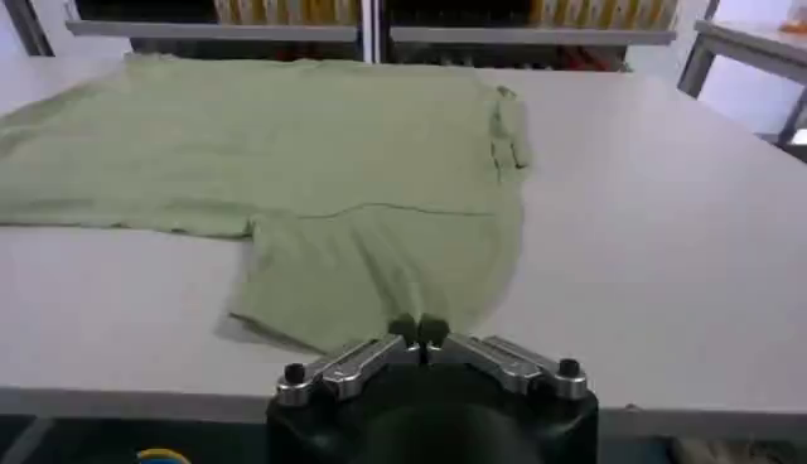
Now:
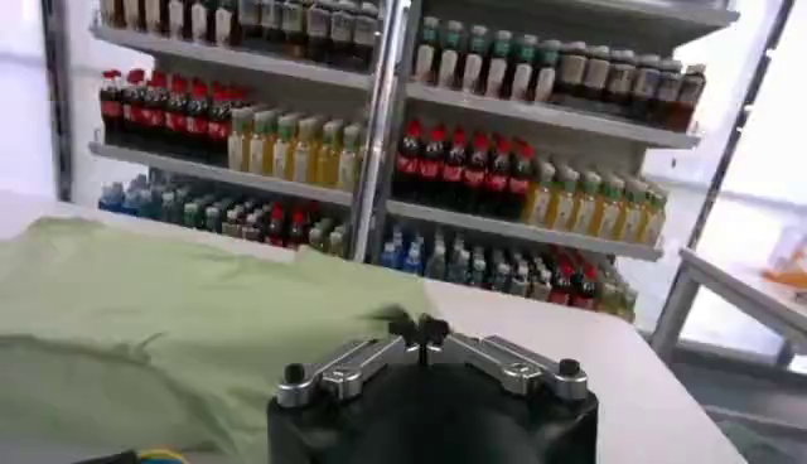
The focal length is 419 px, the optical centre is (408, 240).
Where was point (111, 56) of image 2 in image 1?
out of view
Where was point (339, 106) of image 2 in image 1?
out of view
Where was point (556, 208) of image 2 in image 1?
[566, 3]
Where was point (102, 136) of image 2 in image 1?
[75, 11]
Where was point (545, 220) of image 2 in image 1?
[555, 19]
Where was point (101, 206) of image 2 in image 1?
hidden
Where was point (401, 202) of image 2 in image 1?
[405, 27]
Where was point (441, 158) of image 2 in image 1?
out of view
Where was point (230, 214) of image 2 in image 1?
hidden
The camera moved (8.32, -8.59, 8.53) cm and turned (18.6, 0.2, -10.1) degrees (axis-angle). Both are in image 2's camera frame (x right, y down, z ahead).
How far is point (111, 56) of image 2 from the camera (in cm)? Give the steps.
Match in image 1: out of view, so can't triangulate
Estimated depth ≈ 186.9 cm
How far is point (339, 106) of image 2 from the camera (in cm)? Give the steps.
Match in image 1: out of view, so can't triangulate
Estimated depth ≈ 156.3 cm
